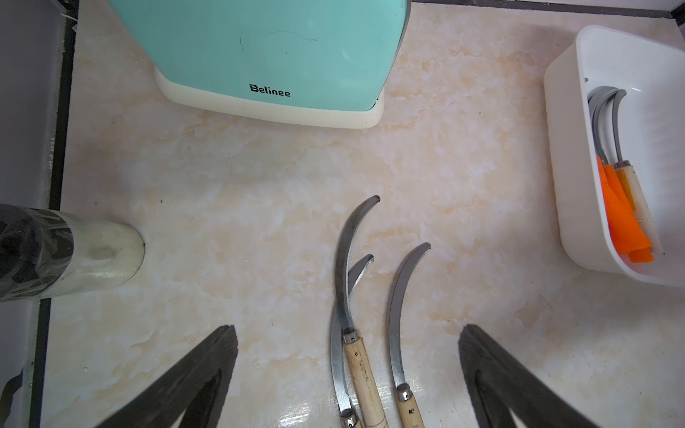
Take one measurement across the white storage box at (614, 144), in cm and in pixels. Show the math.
True span ~ 35.0 cm
Edge pixels: (614, 30), (614, 272)
Apparent span = 272 - 30 = 242 px
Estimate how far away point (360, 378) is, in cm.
25.6
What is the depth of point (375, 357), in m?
0.281
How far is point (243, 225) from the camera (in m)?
0.287
